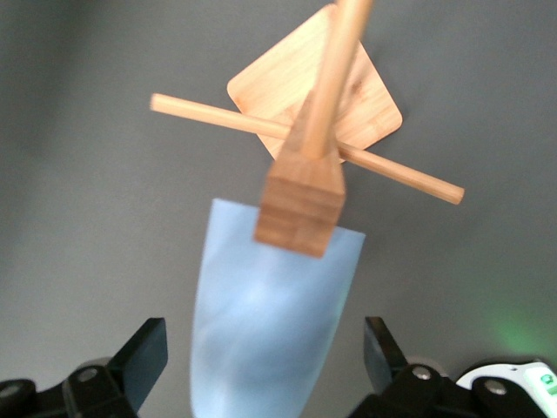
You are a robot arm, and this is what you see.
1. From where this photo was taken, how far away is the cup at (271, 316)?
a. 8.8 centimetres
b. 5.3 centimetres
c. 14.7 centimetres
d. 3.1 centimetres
c
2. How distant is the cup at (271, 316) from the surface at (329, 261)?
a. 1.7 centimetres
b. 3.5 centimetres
b
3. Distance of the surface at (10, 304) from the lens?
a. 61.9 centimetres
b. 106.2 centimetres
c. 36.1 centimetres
a
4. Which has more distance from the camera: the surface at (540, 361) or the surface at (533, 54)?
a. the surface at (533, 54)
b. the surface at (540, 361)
b
